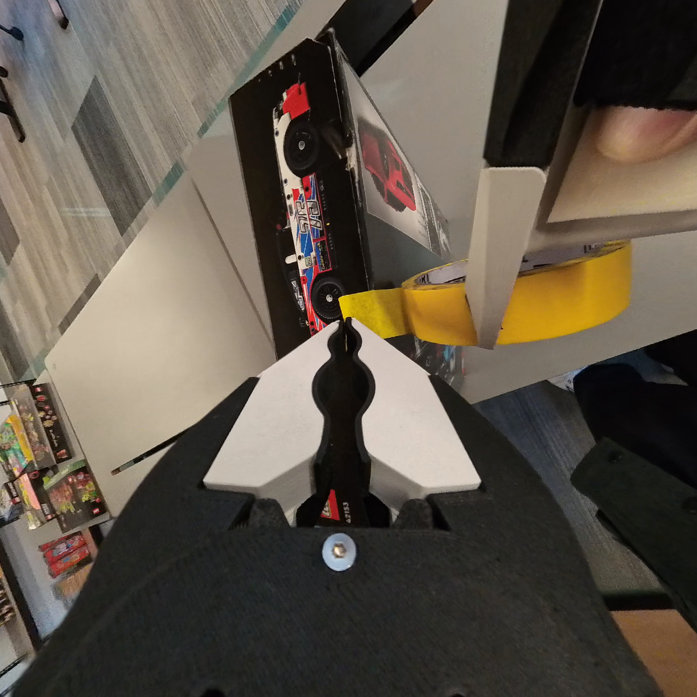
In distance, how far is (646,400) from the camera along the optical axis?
50.2cm

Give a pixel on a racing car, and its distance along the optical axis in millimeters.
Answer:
(301, 196), 152 millimeters

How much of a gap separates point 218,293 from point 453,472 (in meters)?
0.803

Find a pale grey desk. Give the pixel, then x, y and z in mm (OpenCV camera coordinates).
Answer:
(158, 339), at (-590, -28, 908)

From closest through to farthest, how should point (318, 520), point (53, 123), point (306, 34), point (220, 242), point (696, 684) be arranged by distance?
point (318, 520) → point (306, 34) → point (220, 242) → point (696, 684) → point (53, 123)

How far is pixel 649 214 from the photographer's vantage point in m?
0.071

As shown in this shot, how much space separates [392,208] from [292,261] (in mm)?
74

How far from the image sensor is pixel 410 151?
47.8 cm

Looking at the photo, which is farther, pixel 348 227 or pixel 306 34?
pixel 306 34

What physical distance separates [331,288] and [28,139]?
3.851 meters

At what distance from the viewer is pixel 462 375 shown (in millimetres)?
457

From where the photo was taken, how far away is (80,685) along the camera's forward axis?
1.49 inches

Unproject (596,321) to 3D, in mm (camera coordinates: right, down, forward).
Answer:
(91, -10, 107)

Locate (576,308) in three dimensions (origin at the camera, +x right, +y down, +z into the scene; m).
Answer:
(0.081, -0.014, 0.104)

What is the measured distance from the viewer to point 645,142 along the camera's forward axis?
66 millimetres

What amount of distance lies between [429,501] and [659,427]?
1.914 ft

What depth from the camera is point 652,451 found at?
41.5cm

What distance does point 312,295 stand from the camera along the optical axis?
159 millimetres

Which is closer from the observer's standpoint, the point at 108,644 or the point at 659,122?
the point at 108,644
